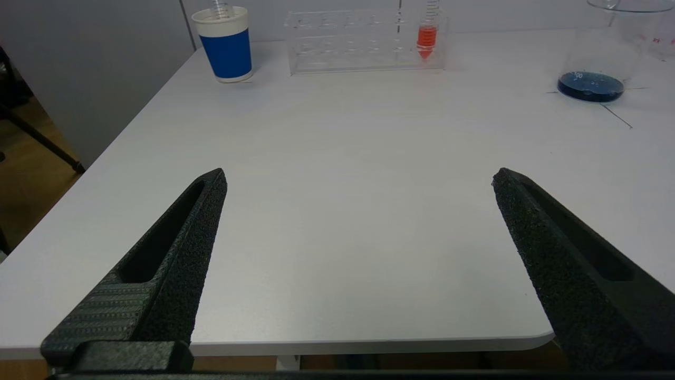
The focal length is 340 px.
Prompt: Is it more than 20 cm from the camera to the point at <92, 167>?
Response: yep

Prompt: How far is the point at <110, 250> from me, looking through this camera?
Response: 28.6 cm

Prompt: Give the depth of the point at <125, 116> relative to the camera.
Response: 85.5 cm

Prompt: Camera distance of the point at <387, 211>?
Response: 30.0 cm

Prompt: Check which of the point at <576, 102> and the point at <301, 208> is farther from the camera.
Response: the point at <576, 102>

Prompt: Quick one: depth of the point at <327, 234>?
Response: 28.3 cm

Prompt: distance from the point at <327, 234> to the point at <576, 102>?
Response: 37.4 cm

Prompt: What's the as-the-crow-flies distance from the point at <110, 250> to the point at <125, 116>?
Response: 70.2 cm

